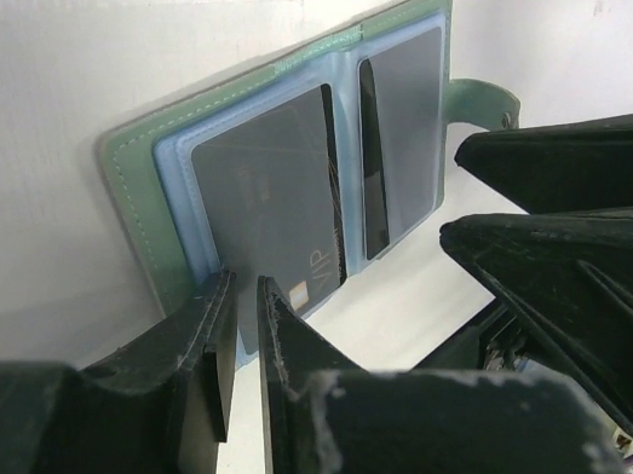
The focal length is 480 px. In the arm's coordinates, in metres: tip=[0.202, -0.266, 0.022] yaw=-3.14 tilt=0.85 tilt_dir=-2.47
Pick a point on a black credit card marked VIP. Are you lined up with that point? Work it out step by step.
Black credit card marked VIP: at (274, 201)
Where the gripper would land if lowered vertically: (235, 275)
Gap right in the picture ~ 0.016 m
Gap up in the picture ~ 0.021 m
Picture right, in the arm's axes = (cos(yaw), sin(yaw)) = (cos(-3.14), sin(-3.14)) = (-1.000, -0.002)
Picture up, in the arm's axes = (-sin(yaw), cos(yaw)) = (0.002, -1.000)
Move = gap right * picture right + gap up * picture up = 0.016 * (-1.000, -0.002) + 0.021 * (0.002, -1.000) = (-0.016, -0.021) m
New position = tip + move = (0.202, -0.266) + (-0.016, -0.021) = (0.186, -0.287) m
Distance to move = sqrt((-0.016)**2 + (-0.021)**2) = 0.026 m
Lined up (within 0.02 m)? 0.026 >= 0.02, so no
